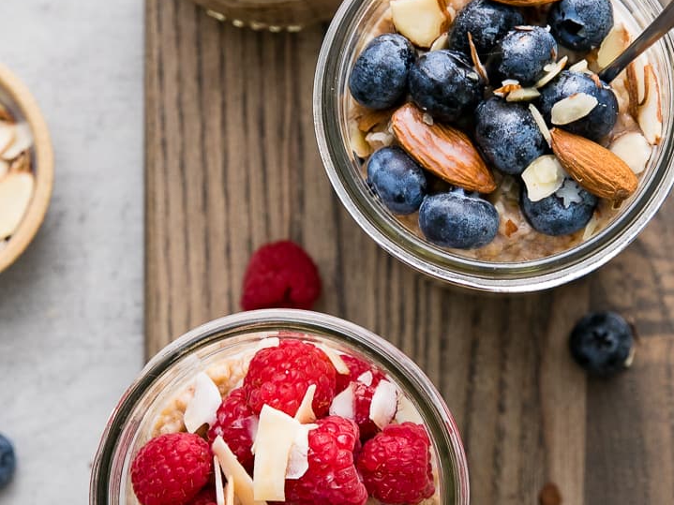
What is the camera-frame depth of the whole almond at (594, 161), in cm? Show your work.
Opposite edges: (551, 131), (633, 191)
Real size across the view ≈ 2.5 cm
Apparent size = sqrt((633 - 551)^2 + (191 - 131)^2) = 102 px
Focal length ≈ 2630 px
Depth = focal length * real size / apparent size = 2630 * 2.5 / 102 = 64.5 cm
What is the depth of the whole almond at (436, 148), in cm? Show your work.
Opposite edges: (390, 118), (495, 183)
Real size across the view ≈ 3.1 cm
Apparent size = sqrt((495 - 390)^2 + (183 - 118)^2) = 123 px
Depth = focal length * real size / apparent size = 2630 * 3.1 / 123 = 66.3 cm
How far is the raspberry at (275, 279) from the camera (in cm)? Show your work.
Opposite edges: (242, 281), (321, 281)
Real size across the view ≈ 2.1 cm
Apparent size = 321 - 242 = 79 px
Depth = focal length * real size / apparent size = 2630 * 2.1 / 79 = 69.9 cm
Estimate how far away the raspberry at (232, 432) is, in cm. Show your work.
Opposite edges: (240, 386), (251, 473)
Real size across the view ≈ 2.2 cm
Apparent size = sqrt((251 - 240)^2 + (473 - 386)^2) = 88 px
Depth = focal length * real size / apparent size = 2630 * 2.2 / 88 = 65.8 cm
